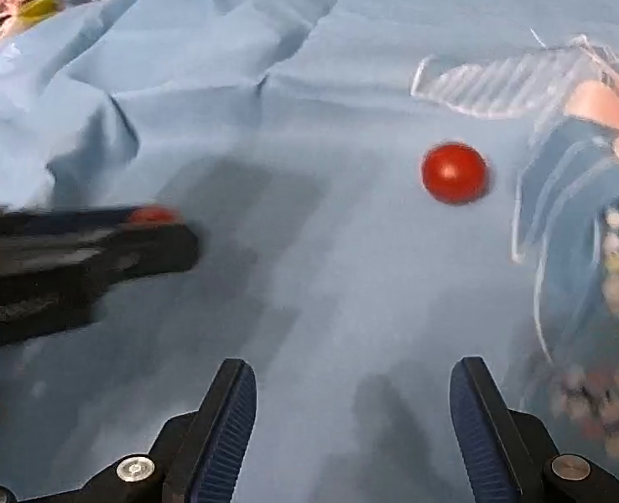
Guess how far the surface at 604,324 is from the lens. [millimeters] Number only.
142
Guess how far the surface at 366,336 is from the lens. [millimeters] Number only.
196
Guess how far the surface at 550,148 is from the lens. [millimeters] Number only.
204
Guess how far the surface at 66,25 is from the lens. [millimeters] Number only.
466
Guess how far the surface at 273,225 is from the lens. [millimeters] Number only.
242
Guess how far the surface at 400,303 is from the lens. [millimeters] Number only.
201
